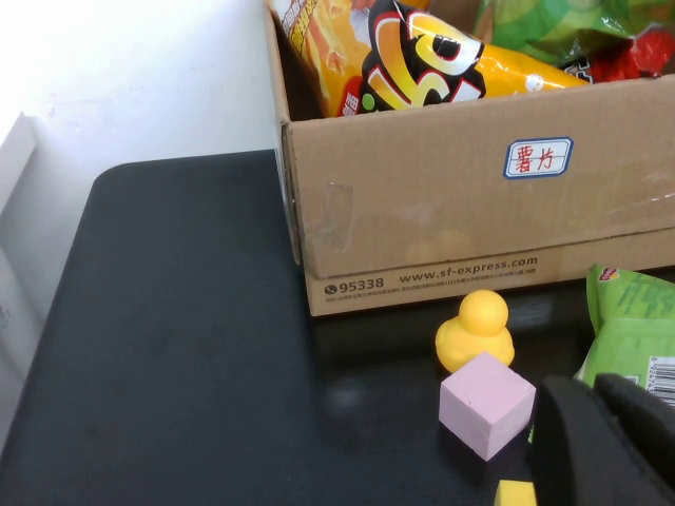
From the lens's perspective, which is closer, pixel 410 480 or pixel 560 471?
pixel 560 471

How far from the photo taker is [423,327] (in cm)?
43.3

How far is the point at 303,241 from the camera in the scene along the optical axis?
39.9 cm

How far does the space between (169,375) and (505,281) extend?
23.6 centimetres

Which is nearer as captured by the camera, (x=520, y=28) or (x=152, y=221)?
(x=520, y=28)

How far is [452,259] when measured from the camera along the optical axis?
42.3cm

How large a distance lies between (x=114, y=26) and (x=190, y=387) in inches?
12.65

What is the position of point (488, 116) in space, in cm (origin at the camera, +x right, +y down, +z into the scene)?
(8.4, -7.9, 34.7)

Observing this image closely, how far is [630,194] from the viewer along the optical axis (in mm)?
400

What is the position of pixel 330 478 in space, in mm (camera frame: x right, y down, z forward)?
(-2, 119, 353)

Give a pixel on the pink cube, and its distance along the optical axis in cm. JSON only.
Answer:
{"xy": [485, 404], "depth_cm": 34.8}

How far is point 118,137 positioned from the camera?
1.989 feet

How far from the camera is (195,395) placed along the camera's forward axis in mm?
401

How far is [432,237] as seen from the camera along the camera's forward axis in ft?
1.328

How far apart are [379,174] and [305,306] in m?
0.131

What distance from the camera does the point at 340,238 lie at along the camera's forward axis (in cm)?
39.8

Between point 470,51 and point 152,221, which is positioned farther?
point 152,221

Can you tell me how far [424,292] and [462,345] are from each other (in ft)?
0.194
